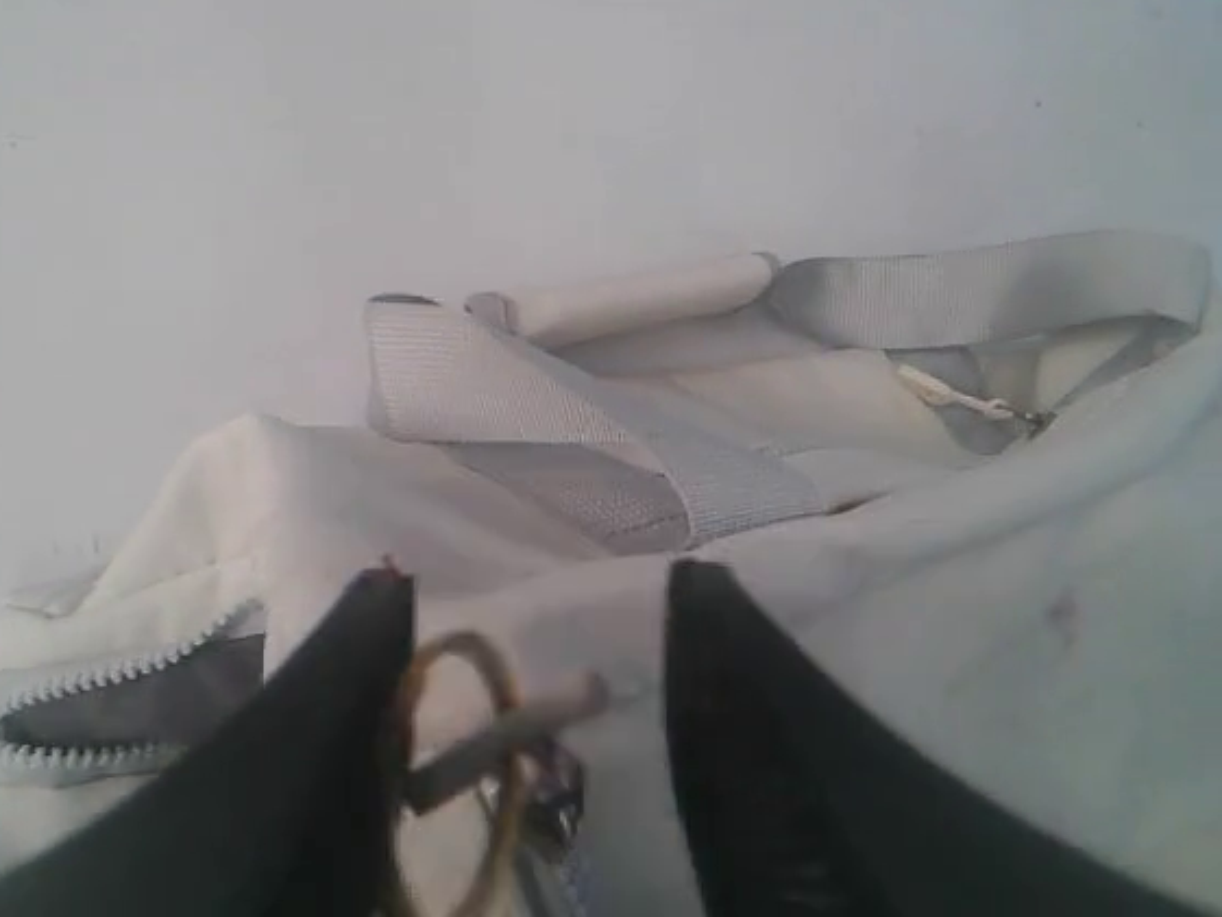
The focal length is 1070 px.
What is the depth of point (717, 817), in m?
0.093
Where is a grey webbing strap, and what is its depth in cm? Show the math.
Position in the image: (1016, 290)
Edges: (986, 248), (994, 341)
Size in the image = sqrt((994 - 986)**2 + (341 - 248)**2) = 93 px
Actual size ~ 3.7 cm
Depth = focal length * actual size / size in the image = 1070 * 3.7 / 93 = 42.6 cm
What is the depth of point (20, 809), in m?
0.249
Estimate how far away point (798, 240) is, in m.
0.462
